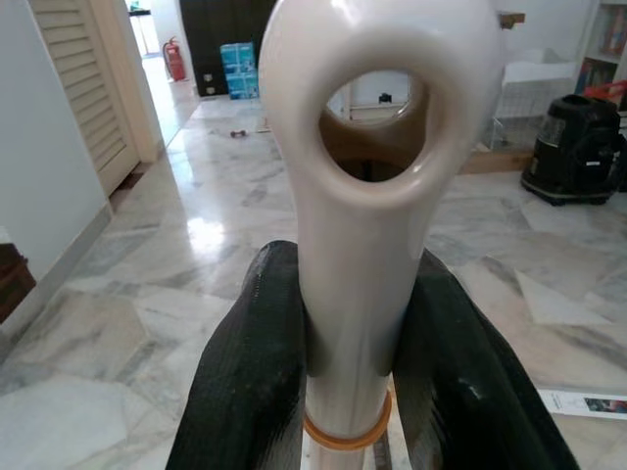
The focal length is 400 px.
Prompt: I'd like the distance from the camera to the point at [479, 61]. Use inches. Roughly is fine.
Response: Somewhere near 3 inches.

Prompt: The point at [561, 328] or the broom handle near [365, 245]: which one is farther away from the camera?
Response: That would be the point at [561, 328].

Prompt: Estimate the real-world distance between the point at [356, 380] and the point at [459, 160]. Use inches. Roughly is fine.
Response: About 2 inches, straight-line.

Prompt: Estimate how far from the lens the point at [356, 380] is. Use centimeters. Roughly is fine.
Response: Approximately 8 centimeters.

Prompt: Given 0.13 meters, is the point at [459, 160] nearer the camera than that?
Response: yep

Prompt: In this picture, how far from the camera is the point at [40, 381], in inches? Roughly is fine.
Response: Around 42 inches.

